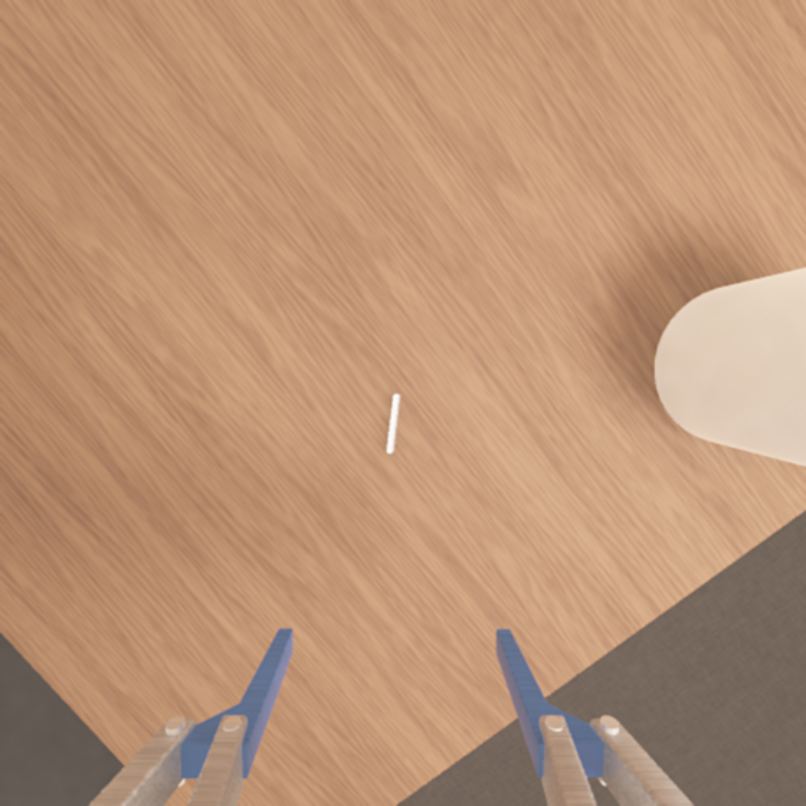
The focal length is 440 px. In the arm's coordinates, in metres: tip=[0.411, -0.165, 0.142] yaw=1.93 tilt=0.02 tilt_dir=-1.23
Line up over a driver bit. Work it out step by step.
Driver bit: pixel (392, 423)
Spot straight below the gripper: (398, 536)
Gap right in the image ≈ -0.004 m
Gap up in the image ≈ 0.069 m
Image right, in the arm's axes = (cos(yaw), sin(yaw)) = (cos(1.93), sin(1.93)) = (-0.352, 0.936)
Image up, in the arm's axes = (-sin(yaw), cos(yaw)) = (-0.936, -0.352)
Move = gap right * image right + gap up * image up = -0.004 * (-0.352, 0.936) + 0.069 * (-0.936, -0.352) = (-0.063, -0.028) m
Goal = tip + move = (0.411, -0.165) + (-0.063, -0.028) = (0.348, -0.193) m
Length of the move = sqrt((-0.063)^2 + (-0.028)^2) = 0.069 m
Lined up already (within 0.02 m)? 0.069 >= 0.02, so no
